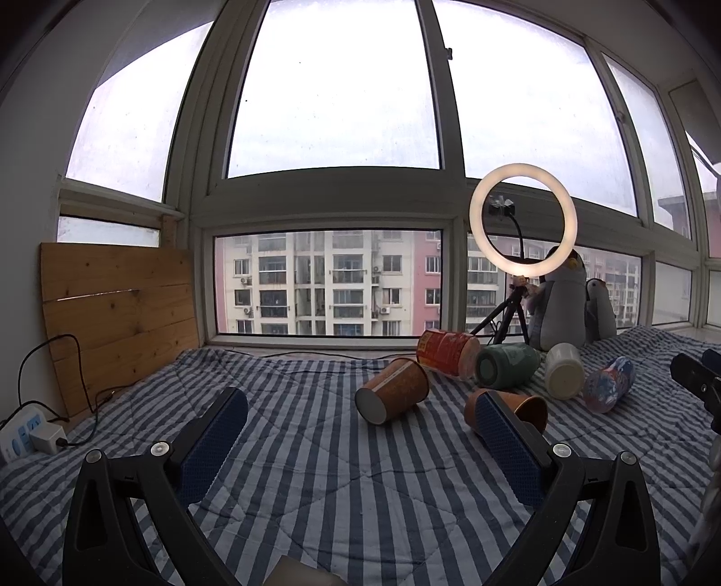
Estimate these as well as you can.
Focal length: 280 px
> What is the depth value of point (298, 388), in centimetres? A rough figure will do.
Roughly 44 centimetres
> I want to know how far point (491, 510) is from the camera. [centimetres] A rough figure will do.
Roughly 17 centimetres
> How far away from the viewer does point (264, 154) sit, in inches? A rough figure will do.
Roughly 26 inches
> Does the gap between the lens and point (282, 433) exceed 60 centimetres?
No
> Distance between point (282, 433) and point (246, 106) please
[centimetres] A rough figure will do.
Roughly 87 centimetres
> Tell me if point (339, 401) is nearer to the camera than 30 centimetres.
No
